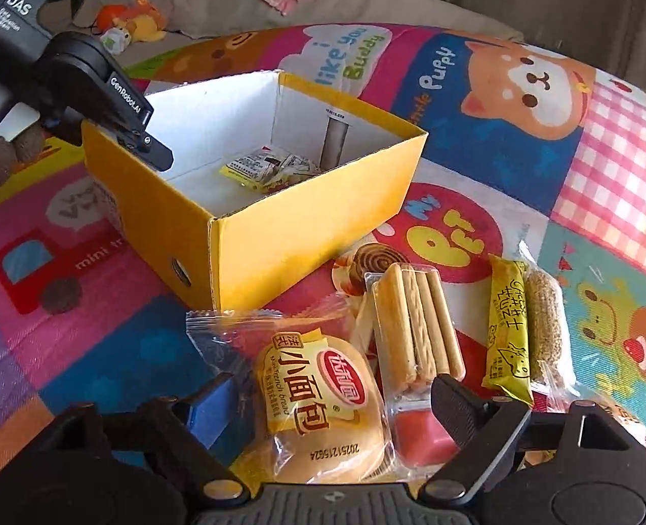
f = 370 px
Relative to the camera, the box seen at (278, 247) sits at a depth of 19.5cm.
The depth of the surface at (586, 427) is 7.0cm.
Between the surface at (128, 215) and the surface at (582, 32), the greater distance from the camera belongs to the surface at (582, 32).
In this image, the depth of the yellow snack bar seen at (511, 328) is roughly 21.0cm.
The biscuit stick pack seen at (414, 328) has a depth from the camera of 18.4cm.
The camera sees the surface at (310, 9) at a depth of 98.2cm.
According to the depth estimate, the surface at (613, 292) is 27.1cm from the camera.
